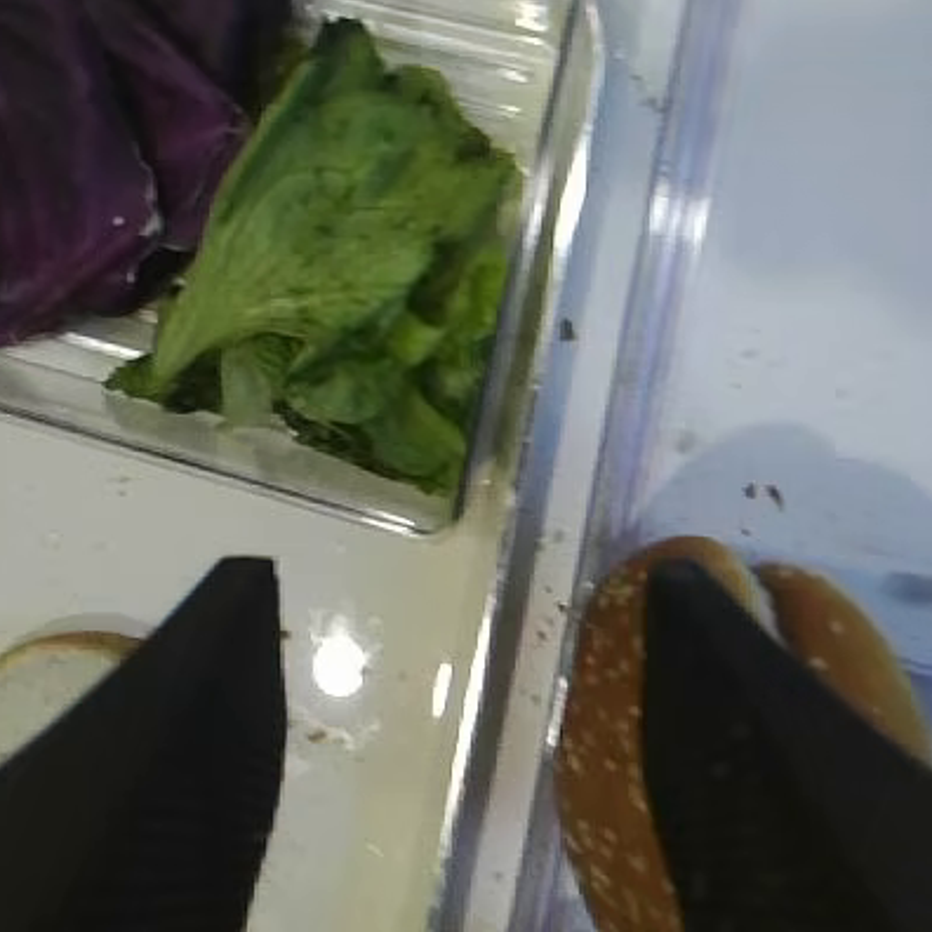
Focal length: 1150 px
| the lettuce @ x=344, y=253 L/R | left |
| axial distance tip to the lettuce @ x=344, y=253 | 166 millimetres |
